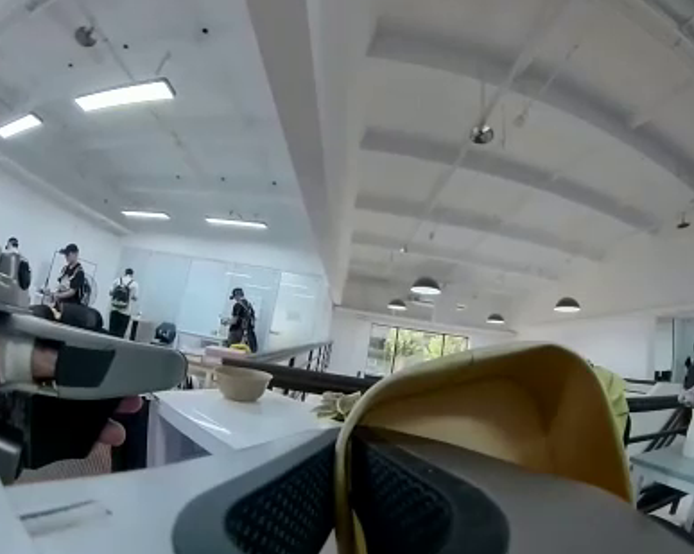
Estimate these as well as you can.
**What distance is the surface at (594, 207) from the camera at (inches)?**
Looks like 124.1 inches.

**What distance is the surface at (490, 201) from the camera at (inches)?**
Looks like 153.0 inches.

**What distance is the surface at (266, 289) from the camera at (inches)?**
Looks like 214.7 inches.

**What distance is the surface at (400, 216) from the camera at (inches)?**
Looks like 178.5 inches.

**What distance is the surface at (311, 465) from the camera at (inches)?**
Looks like 3.0 inches.

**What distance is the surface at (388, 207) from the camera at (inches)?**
Looks like 176.8 inches.

